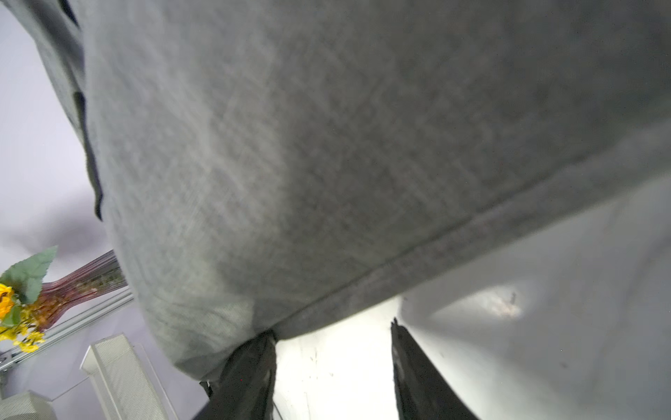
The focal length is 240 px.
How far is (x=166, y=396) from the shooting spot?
660 millimetres

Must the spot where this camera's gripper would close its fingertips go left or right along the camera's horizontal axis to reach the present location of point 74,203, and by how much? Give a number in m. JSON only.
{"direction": "left", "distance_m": 0.597}

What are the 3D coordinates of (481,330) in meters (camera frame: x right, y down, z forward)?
(0.050, 0.038, 0.078)

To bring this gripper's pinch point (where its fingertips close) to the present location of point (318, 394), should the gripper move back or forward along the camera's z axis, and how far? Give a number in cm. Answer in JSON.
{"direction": "forward", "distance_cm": 10.6}

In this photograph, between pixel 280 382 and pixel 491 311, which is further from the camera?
pixel 280 382

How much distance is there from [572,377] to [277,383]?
293 millimetres

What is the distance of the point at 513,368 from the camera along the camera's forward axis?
75mm

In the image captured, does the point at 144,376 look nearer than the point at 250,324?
No

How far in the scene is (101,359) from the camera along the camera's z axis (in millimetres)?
571

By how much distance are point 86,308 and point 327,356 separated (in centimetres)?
93.0

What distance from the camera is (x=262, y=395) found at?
80 millimetres

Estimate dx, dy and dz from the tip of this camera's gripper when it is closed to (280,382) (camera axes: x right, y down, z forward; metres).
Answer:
(-0.060, 0.138, 0.177)

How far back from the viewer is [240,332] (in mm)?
84

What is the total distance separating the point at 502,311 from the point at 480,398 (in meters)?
0.042

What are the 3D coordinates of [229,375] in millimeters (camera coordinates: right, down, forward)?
(-30, 46, 70)

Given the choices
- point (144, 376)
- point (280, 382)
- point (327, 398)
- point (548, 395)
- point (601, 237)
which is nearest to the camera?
point (601, 237)

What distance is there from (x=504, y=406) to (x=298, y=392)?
0.210m

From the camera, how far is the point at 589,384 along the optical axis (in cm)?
6.3

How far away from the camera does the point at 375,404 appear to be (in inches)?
5.54

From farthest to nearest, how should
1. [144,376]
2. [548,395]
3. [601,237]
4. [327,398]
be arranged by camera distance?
[144,376] > [327,398] > [548,395] > [601,237]

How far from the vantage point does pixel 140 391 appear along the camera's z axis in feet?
1.897

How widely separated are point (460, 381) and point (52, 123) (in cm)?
71.1

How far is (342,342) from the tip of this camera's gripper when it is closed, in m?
0.053

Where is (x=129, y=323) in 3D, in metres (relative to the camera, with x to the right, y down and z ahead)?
(-0.646, 0.346, 0.749)

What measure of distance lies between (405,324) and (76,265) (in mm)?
884

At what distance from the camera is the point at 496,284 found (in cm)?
7.0

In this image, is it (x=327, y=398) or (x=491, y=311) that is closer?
(x=491, y=311)
